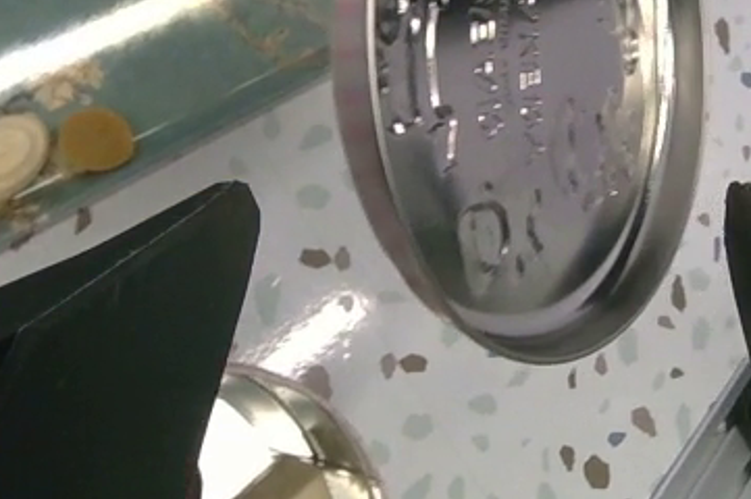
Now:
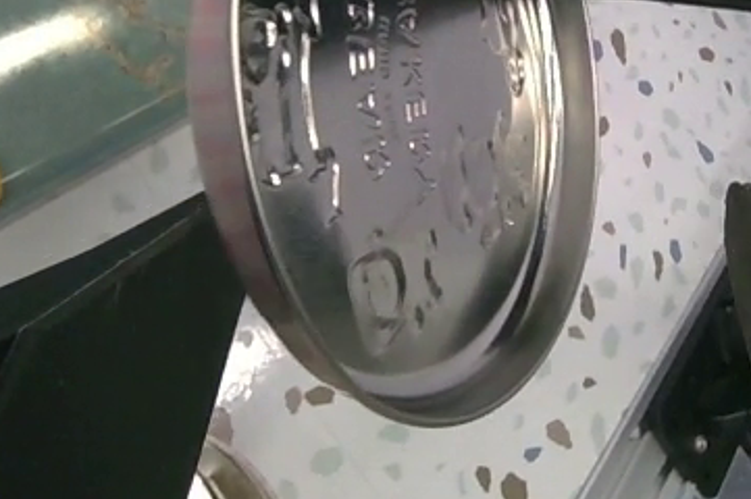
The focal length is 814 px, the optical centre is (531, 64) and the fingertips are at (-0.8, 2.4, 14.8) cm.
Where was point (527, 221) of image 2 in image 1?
[630, 192]
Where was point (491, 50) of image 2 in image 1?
[607, 30]
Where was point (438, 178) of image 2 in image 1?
[547, 143]
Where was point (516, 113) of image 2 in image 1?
[628, 90]
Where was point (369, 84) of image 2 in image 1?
[487, 52]
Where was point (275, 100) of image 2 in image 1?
[403, 60]
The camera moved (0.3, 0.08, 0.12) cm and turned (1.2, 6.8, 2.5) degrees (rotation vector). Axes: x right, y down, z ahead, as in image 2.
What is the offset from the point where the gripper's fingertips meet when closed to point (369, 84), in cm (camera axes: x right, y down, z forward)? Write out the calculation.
Match in image 1: (487, 52)
Lens distortion: too large to triangulate
Depth by eye ≈ 16.0 cm
Right of the camera = (x - centre x) * depth / focal length = (369 - 531) * 16.0 / 814 = -3.2 cm
Down from the camera = (y - centre y) * depth / focal length = (84 - 64) * 16.0 / 814 = 0.4 cm
From the fingertips = (right, down, depth) - fingertips = (-3.2, 0.4, 16.0) - (-0.8, 2.4, 14.8) = (-2.4, -2.0, 1.2) cm
Would the fingertips close on that exact spot? no
